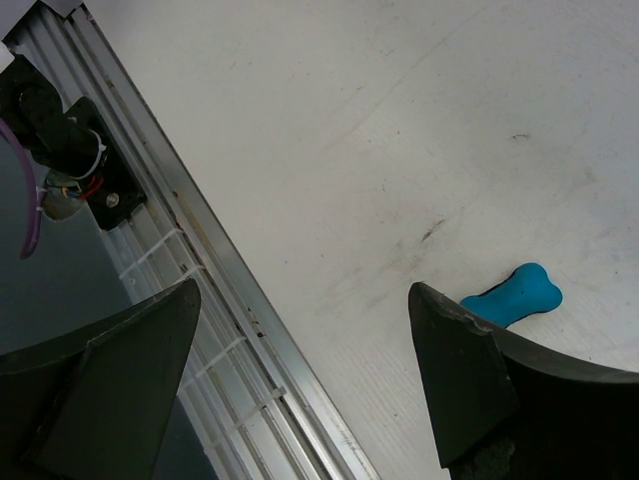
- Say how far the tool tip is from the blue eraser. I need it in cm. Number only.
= 22.0
